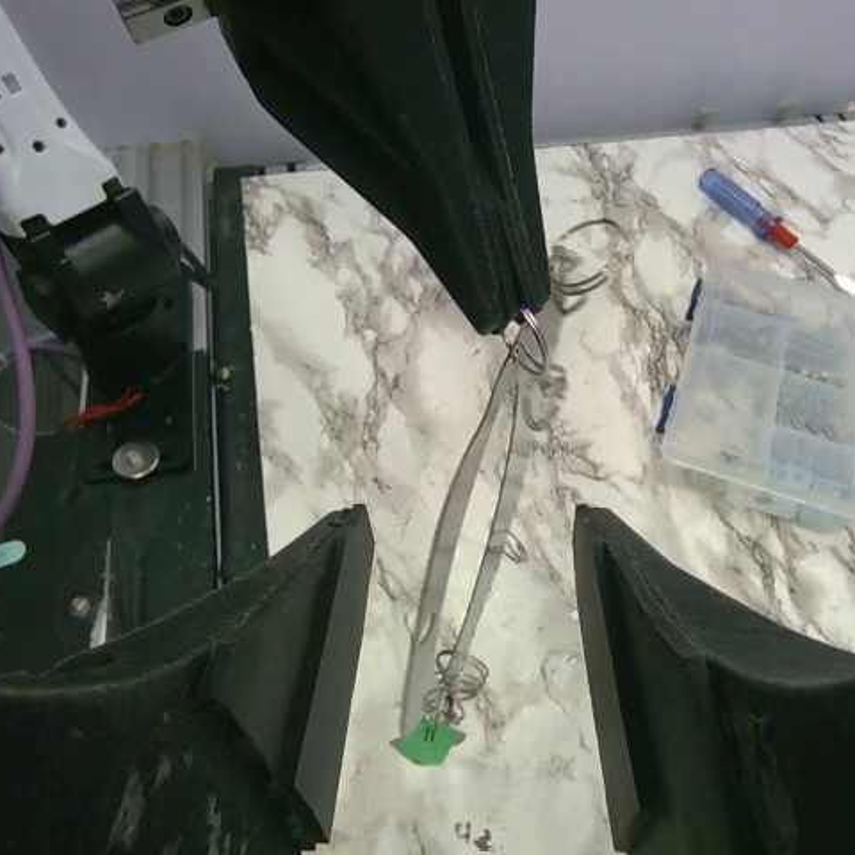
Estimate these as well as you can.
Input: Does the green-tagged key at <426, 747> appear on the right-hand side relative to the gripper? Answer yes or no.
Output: no
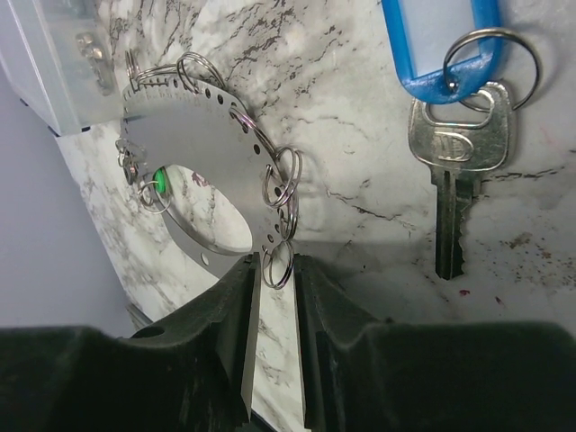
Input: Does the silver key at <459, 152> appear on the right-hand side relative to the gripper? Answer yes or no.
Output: yes
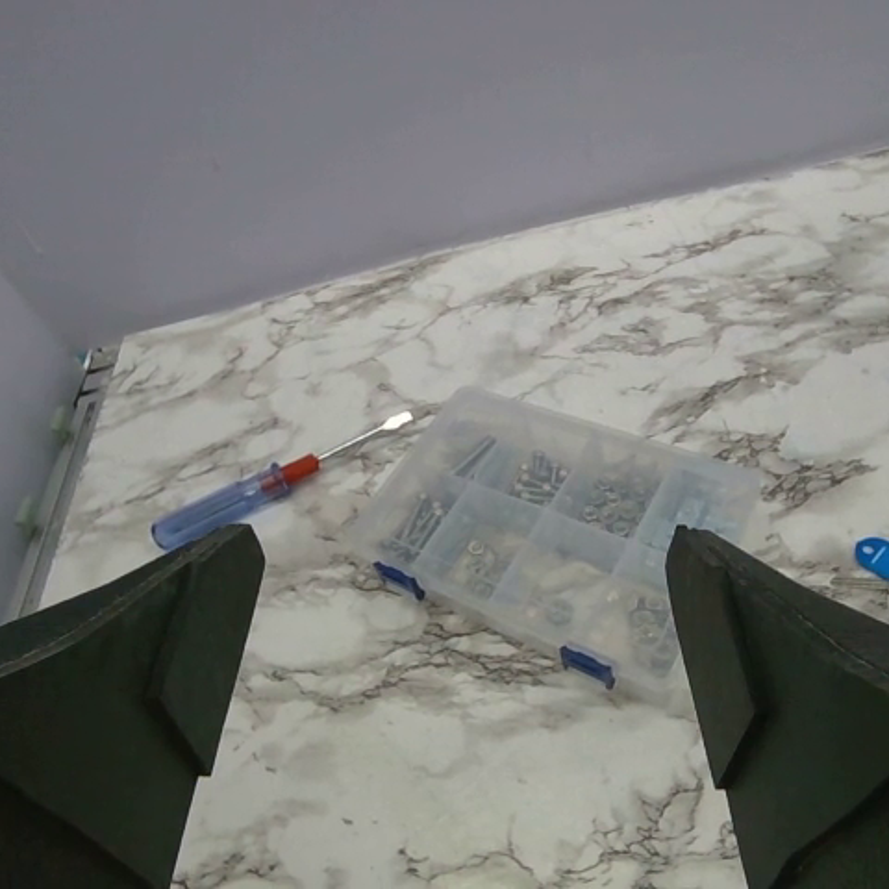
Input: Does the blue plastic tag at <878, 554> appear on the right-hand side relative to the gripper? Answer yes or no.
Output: yes
